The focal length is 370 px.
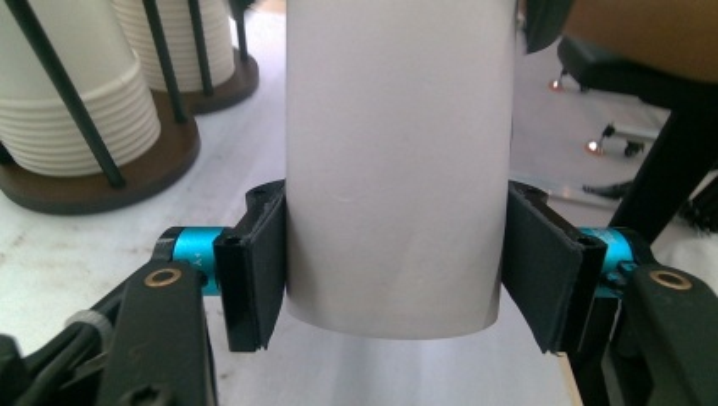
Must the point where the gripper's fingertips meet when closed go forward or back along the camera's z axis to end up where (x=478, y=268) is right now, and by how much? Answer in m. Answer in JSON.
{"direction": "back", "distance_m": 0.027}

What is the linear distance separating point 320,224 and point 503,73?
53mm

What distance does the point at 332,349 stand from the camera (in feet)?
0.52

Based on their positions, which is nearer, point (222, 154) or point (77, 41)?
point (77, 41)

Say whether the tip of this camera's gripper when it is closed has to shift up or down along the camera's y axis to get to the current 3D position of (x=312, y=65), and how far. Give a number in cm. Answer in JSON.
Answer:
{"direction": "up", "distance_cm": 3.8}

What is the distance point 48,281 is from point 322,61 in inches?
6.80

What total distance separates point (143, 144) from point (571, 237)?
22.2cm

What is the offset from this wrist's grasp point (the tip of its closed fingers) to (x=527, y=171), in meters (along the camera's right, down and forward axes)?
(0.573, -0.116, 1.156)

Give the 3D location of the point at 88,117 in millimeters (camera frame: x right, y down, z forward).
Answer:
(-123, -39, 165)

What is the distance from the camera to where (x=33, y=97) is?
16.6 cm

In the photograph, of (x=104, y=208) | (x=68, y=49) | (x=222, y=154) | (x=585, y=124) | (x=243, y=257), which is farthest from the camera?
(x=585, y=124)

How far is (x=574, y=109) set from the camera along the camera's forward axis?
1.63 m

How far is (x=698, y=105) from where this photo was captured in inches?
11.47

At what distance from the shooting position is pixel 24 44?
0.15 m

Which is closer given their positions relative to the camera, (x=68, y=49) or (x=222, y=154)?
(x=68, y=49)

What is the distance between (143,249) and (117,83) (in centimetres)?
8.4

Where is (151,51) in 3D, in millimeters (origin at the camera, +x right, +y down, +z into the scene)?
(-138, -100, 242)

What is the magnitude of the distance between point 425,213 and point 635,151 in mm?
1709

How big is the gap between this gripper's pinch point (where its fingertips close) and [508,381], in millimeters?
100

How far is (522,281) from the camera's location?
0.09 meters

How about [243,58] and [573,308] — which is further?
[243,58]

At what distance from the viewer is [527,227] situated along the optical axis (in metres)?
0.09

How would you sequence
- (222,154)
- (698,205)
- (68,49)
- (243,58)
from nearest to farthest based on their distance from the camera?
1. (68,49)
2. (222,154)
3. (243,58)
4. (698,205)

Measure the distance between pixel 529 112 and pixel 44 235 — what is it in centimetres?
169.0

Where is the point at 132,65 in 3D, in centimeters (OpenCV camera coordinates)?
(-12.0, -7.3, 19.4)

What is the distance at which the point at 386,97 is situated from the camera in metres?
0.08

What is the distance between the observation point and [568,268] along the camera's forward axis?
72 mm
